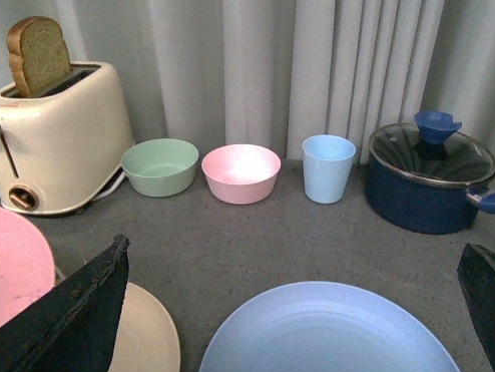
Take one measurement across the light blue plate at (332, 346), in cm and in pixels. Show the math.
True size ≈ 20.8 cm
Opposite edges: (210, 341), (439, 341)
Apparent size = 439 - 210 = 229 px
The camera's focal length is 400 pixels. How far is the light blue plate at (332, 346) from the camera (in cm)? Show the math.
Depth = focal length · true size / apparent size = 400 · 20.8 / 229 = 36.3 cm
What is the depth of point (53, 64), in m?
0.579
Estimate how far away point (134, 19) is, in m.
0.633
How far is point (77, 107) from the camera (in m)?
0.530
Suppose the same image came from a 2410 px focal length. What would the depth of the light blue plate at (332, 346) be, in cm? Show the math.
Depth = focal length · true size / apparent size = 2410 · 20.8 / 229 = 218.9 cm
